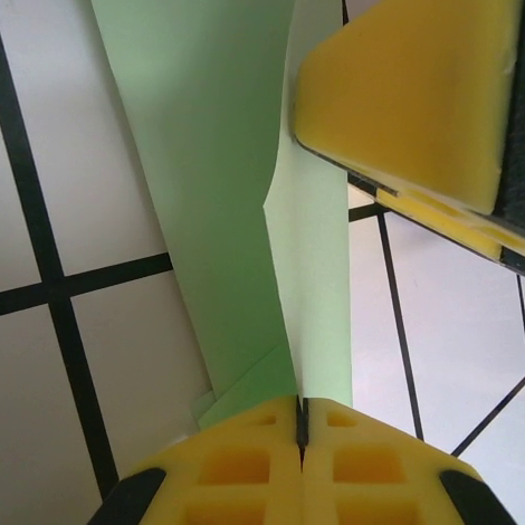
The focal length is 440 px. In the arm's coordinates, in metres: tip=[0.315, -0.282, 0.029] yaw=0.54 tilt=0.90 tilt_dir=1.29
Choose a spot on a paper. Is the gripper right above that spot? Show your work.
Paper: pixel (198, 55)
Going straight down, the gripper lands at: (259, 408)
Error right in the picture ≈ -0.020 m
Error up in the picture ≈ 0.080 m
Picture right, in the arm's axes = (cos(yaw), sin(yaw)) = (cos(0.54), sin(0.54)) = (0.858, 0.514)
Picture up, in the arm's axes = (-sin(yaw), cos(yaw)) = (-0.514, 0.858)
Move = error right × picture right + error up × picture up = -0.020 × (0.858, 0.514) + 0.080 × (-0.514, 0.858) = (-0.058, 0.058) m
New position = tip + move = (0.315, -0.282) + (-0.058, 0.058) = (0.257, -0.224) m
Length of the move = √((-0.058)² + 0.058²) = 0.082 m
Lined up (within 0.02 m)? 0.082 ≥ 0.02, so no
